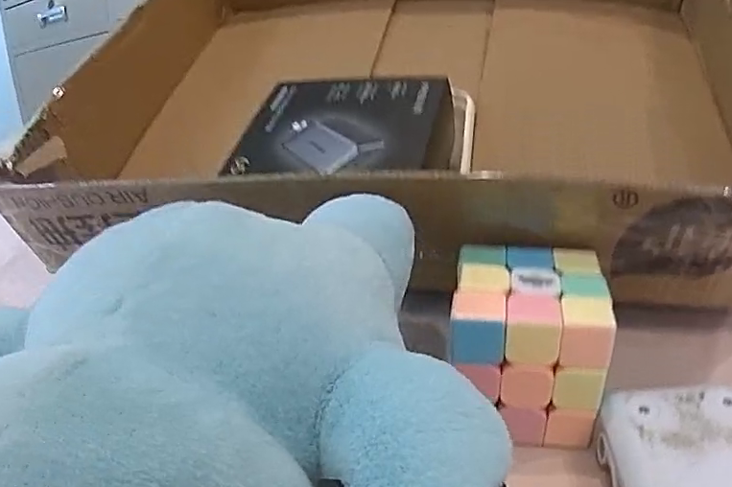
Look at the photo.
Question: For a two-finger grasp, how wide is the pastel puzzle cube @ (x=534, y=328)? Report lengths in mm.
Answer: 57

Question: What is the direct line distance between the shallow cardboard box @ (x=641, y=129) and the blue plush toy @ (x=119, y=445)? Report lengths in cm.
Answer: 35.6

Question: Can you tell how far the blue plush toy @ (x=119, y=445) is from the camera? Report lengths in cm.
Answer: 9.7

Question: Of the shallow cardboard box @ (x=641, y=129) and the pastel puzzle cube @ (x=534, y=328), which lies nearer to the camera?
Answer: pastel puzzle cube

